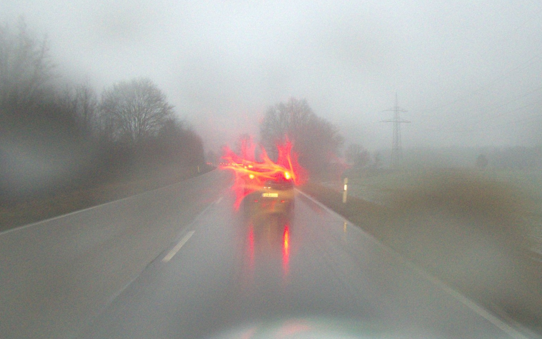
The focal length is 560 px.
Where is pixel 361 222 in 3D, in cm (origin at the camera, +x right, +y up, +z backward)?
(239, -133, -1485)

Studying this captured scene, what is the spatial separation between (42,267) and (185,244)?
3040 mm

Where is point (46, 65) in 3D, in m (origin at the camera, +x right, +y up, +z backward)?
(-11.88, 5.23, -29.92)

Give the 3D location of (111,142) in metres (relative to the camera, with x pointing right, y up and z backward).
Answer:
(-13.09, 2.08, -46.32)

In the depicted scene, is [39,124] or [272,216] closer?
[272,216]

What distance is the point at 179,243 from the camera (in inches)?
405

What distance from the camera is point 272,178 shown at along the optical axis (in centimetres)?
1753

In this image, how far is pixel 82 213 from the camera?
16649 mm

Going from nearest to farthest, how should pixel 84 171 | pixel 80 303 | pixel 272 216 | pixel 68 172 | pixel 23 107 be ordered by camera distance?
pixel 80 303
pixel 272 216
pixel 23 107
pixel 68 172
pixel 84 171

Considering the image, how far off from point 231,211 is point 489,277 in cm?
1090

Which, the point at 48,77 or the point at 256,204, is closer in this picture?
the point at 256,204

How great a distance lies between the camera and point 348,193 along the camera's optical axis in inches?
820

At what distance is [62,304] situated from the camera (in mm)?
6271

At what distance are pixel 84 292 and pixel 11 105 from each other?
26031 millimetres

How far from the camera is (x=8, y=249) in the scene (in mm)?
9671

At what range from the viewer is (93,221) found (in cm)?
1415

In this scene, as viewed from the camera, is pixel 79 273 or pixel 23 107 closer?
pixel 79 273

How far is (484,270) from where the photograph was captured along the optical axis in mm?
7765

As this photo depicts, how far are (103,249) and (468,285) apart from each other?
5858 millimetres

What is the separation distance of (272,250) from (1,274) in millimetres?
10453

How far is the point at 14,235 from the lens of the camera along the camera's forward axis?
11.9m

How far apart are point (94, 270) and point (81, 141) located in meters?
31.8

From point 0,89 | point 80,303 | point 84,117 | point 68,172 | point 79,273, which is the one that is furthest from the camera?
point 84,117
